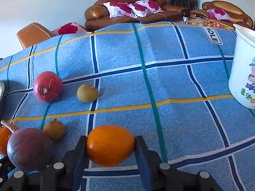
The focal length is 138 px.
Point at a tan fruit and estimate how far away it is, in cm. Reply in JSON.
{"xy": [54, 130], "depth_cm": 15.0}
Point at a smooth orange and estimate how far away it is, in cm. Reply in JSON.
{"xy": [110, 146], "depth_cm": 9.9}
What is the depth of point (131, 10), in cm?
188.3
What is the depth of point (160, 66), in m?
0.20
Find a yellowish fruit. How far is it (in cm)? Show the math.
Position in the image: (87, 93)
Opposite edges: (76, 93), (99, 93)
Span in pixels = 99 - 76 = 23 px
Physical span ~ 3.2 cm
Depth = focal length * physical span / span in pixels = 138 * 3.2 / 23 = 19.2 cm
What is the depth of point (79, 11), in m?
2.04
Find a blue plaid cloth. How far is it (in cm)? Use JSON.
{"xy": [187, 93], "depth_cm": 16.9}
